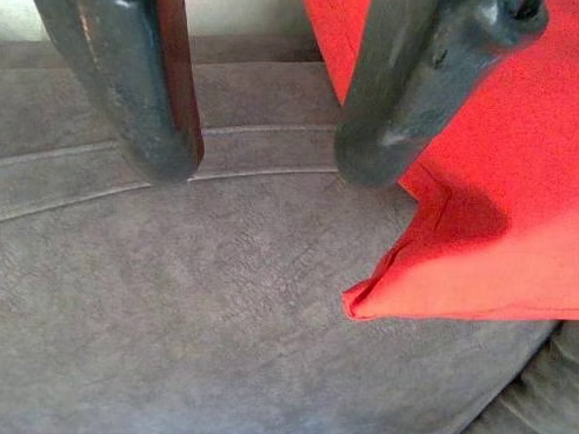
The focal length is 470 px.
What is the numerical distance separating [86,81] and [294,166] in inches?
9.67

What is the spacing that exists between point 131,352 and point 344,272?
156mm

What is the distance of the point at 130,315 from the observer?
0.31 m

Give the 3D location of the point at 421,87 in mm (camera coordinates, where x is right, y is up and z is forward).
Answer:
(18, 18, 64)

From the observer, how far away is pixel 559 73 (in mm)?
178

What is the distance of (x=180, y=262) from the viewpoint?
11.67 inches

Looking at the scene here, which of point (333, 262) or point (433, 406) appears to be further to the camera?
point (433, 406)

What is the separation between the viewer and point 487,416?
47.4cm

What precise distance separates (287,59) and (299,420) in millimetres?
311

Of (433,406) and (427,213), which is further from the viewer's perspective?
(433,406)

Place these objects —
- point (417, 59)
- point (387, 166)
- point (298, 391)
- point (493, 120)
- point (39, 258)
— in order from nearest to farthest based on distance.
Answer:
1. point (417, 59)
2. point (387, 166)
3. point (493, 120)
4. point (39, 258)
5. point (298, 391)

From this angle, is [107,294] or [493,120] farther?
[107,294]

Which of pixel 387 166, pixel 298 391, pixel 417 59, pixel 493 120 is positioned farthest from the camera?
pixel 298 391

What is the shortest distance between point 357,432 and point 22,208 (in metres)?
0.33

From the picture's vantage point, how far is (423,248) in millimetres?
182

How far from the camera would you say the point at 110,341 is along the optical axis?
1.032 feet

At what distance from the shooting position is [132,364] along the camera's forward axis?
0.33 metres

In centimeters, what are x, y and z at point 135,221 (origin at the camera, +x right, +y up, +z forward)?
(-9.7, -0.3, 29.1)

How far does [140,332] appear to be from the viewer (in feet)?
1.02

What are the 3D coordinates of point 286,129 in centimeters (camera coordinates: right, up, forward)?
(-0.2, 6.0, 32.0)

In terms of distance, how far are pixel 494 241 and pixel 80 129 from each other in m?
0.27

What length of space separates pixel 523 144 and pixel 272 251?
167 millimetres

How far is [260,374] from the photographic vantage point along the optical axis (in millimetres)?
344
